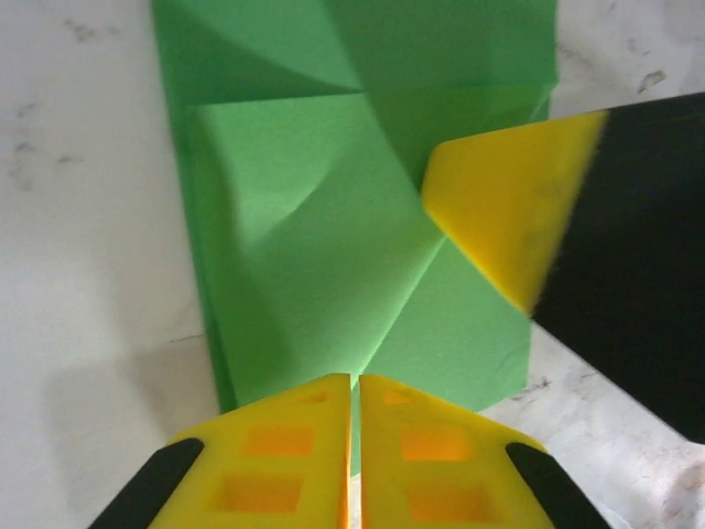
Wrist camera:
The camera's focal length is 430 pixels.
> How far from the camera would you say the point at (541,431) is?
158 mm
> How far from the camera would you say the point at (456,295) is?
117 mm
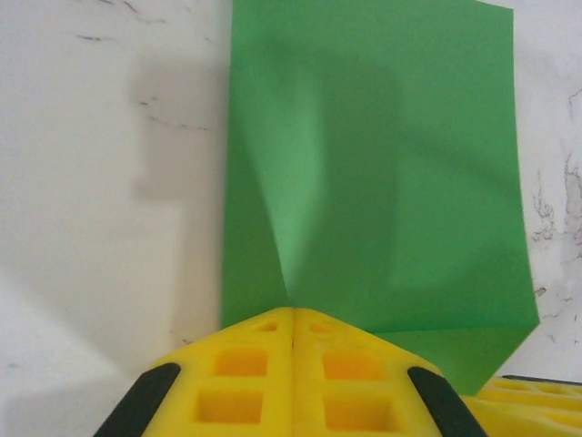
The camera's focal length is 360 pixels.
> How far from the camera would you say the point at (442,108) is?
109 mm
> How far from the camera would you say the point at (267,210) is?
85 mm
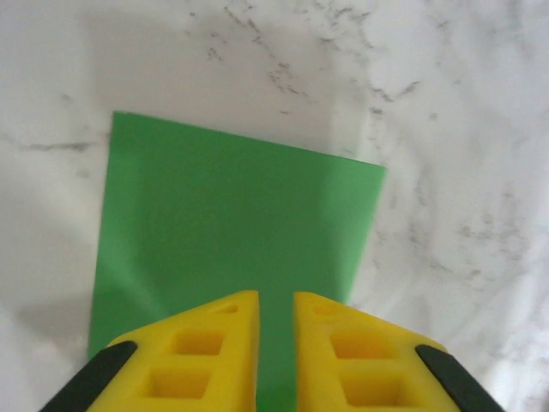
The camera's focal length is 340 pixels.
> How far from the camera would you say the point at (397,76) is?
131 mm
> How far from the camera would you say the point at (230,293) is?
112 mm
